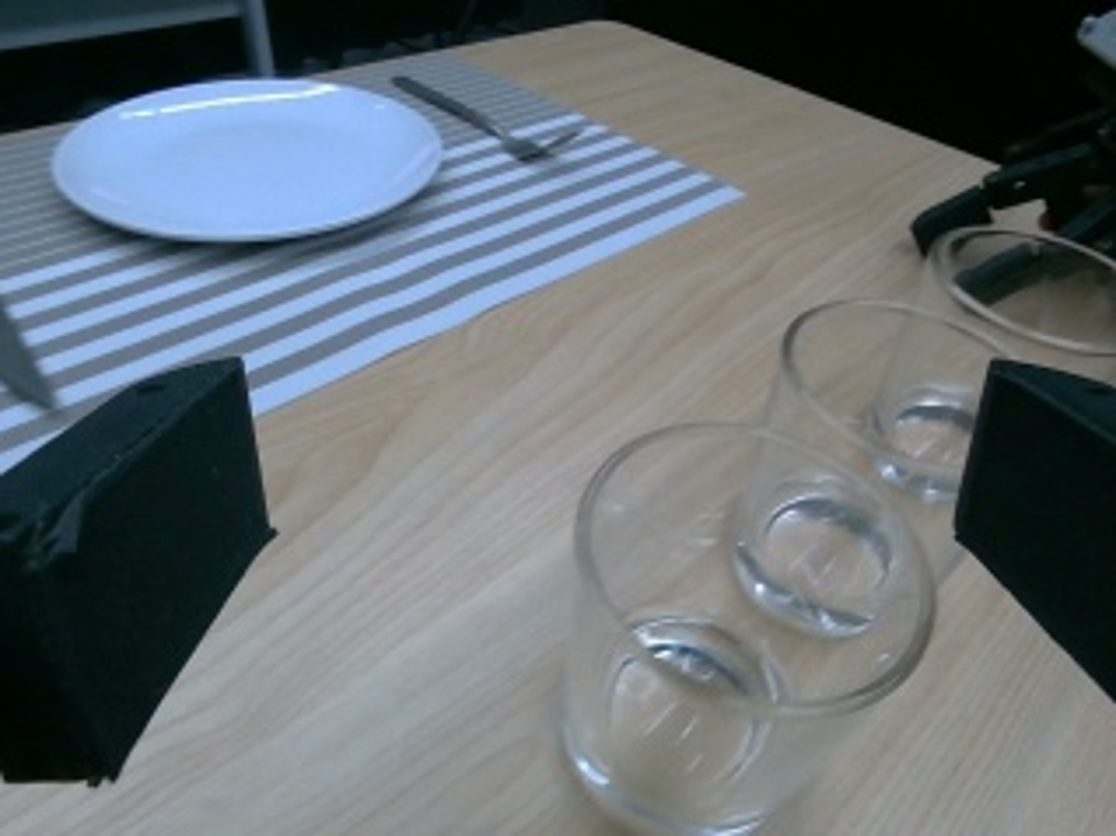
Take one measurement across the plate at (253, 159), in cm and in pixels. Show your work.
Real span ≈ 19.9 cm
Opposite edges: (54, 160), (439, 160)
Span in the image = 439 − 54 = 385 px
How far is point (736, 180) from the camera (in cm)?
49.4
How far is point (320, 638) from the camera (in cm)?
22.6
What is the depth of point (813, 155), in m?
0.534
